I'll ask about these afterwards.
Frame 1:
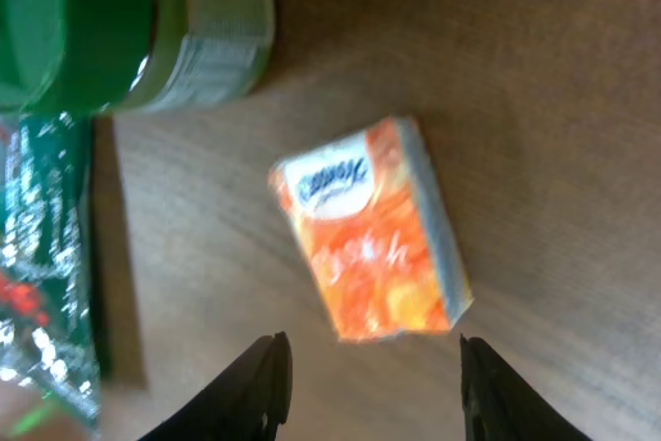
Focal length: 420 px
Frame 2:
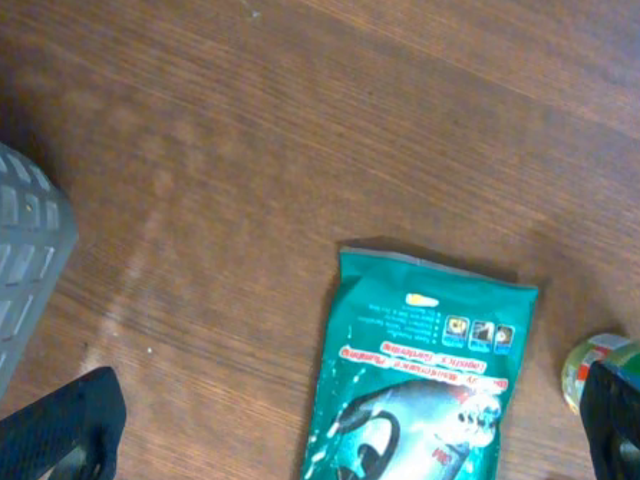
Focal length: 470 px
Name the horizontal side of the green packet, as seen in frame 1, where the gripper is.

right

